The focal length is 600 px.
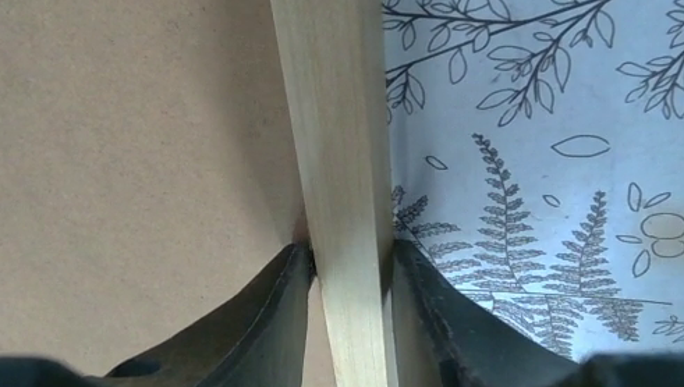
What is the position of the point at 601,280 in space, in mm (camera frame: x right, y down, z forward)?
(60, 20, 139)

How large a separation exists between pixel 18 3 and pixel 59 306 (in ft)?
0.364

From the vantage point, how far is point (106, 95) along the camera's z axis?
134mm

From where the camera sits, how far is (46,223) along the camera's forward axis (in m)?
0.171

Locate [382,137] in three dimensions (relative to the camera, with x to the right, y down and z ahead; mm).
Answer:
(8, -12, 124)

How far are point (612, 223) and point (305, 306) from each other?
6.9cm

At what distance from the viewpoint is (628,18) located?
99mm

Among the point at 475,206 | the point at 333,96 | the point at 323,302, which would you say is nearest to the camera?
the point at 333,96

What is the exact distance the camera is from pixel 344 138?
119 mm

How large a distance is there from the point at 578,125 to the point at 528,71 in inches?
0.60

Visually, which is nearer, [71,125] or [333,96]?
[333,96]

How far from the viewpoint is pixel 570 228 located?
0.432 feet

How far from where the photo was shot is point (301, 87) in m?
0.115

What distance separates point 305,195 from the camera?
0.132 m

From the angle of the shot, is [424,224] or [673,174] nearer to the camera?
[673,174]

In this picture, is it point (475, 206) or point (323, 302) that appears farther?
point (323, 302)

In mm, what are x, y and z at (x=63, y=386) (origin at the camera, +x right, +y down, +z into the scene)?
(-16, 11, 34)

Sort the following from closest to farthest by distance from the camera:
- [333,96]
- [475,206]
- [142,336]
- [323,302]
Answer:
[333,96]
[475,206]
[323,302]
[142,336]

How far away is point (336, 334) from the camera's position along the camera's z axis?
0.531ft

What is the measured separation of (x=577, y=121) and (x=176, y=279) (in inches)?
4.53

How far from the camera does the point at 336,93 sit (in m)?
0.114
